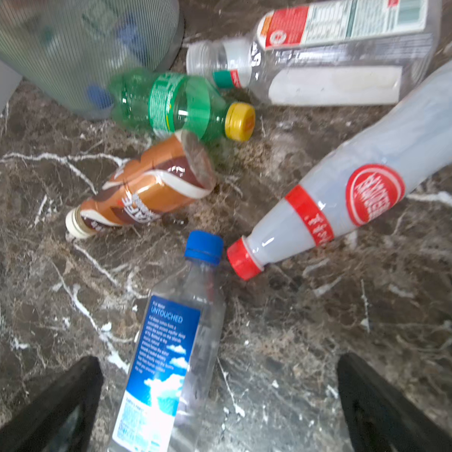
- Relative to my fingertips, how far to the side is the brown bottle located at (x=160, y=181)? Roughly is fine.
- About 49 mm to the left.
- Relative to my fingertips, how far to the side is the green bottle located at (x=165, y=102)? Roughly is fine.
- About 50 mm to the left.
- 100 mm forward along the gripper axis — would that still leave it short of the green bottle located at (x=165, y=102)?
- yes
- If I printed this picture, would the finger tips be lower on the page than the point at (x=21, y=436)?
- No.
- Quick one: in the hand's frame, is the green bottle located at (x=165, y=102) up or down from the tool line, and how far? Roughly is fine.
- You'd move 77 mm up.
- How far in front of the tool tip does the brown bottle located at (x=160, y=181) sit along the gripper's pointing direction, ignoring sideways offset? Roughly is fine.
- About 138 mm along the axis.
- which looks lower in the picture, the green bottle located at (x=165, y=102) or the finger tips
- The finger tips are lower in the picture.
